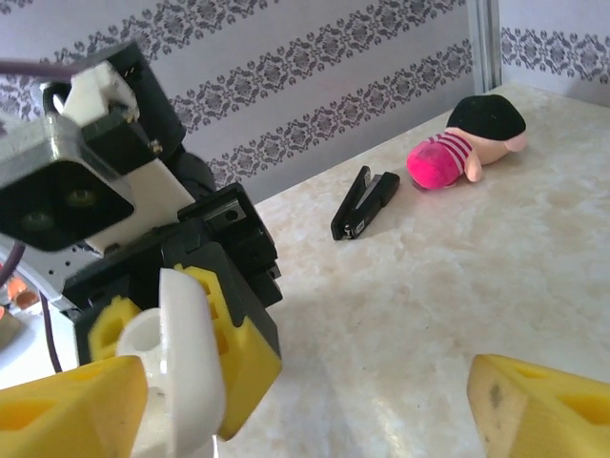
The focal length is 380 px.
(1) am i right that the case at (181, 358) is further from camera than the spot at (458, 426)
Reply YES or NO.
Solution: NO
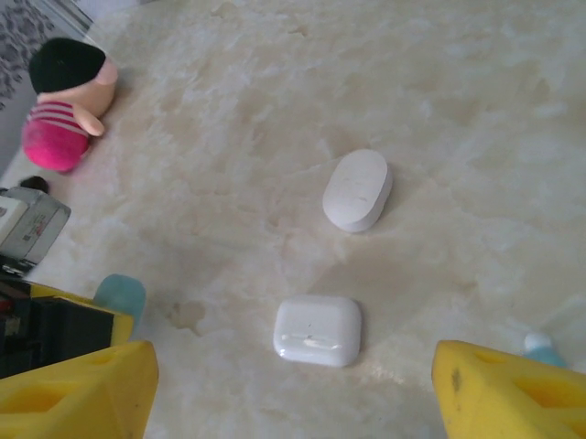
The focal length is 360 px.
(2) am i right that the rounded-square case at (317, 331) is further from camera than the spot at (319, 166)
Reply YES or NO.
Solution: NO
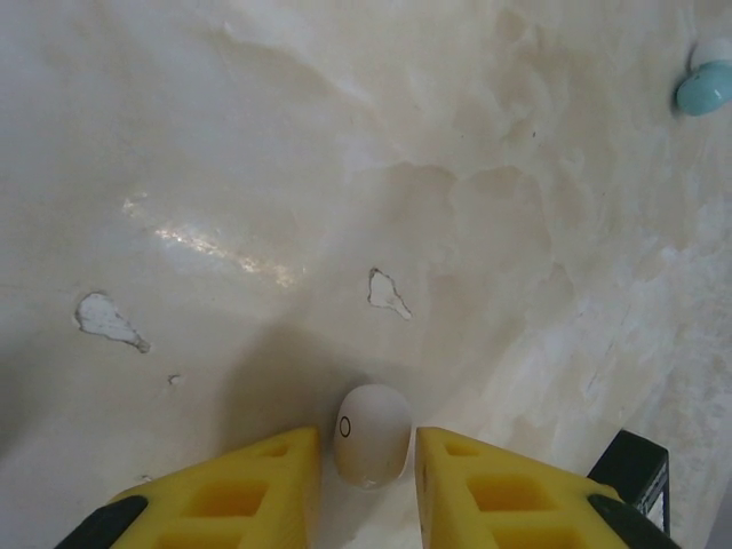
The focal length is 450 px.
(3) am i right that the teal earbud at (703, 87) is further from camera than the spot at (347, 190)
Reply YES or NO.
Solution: YES
